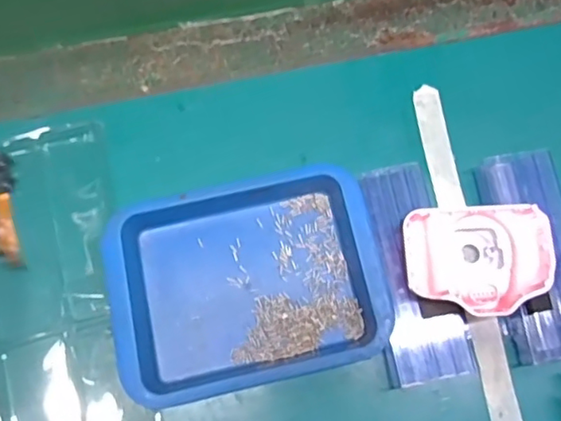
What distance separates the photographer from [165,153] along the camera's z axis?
0.397m

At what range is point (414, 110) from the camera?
403mm

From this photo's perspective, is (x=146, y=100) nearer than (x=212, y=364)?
No

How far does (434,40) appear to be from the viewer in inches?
16.45

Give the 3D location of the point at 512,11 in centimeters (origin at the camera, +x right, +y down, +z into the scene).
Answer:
(17.1, -14.6, 42.2)

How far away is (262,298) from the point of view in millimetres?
366

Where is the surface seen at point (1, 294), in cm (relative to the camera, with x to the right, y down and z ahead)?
(-17.2, 5.2, 37.1)

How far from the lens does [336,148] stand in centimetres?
39.6

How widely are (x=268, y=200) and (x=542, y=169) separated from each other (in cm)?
17.5

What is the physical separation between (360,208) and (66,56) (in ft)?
0.766

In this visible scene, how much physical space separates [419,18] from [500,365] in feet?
0.796

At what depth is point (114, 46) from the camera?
41.7cm

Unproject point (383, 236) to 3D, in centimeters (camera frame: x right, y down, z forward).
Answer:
(6.4, 1.6, 36.3)

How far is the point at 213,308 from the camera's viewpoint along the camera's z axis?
14.36 inches

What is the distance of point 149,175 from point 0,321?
12.7cm

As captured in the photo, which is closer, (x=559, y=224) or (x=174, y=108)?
(x=559, y=224)

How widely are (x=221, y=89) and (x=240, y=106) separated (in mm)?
18

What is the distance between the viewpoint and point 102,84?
408mm

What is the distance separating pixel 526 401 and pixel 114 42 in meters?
0.368

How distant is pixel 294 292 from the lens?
1.203 ft

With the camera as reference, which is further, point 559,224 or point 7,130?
point 7,130
